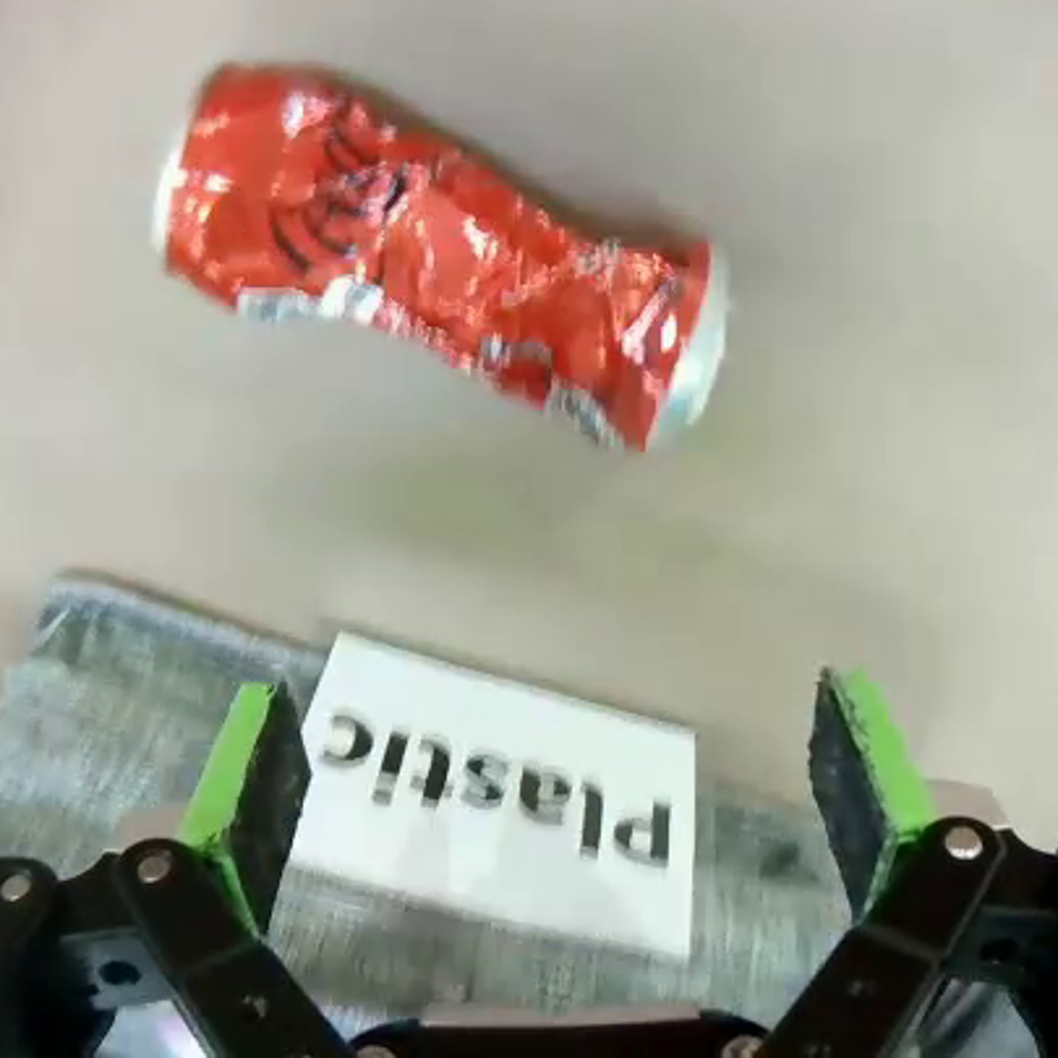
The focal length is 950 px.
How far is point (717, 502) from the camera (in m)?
0.253
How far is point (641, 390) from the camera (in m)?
0.198
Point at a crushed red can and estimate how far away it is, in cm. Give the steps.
Location: (309, 202)
Edges: (179, 147), (711, 383)
Apparent span = sqrt((711 - 179)^2 + (383 - 147)^2) = 582 px
Actual span ≈ 12.4 cm
Depth = focal length * actual span / apparent span = 950 * 12.4 / 582 = 20.2 cm
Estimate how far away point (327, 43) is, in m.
0.221
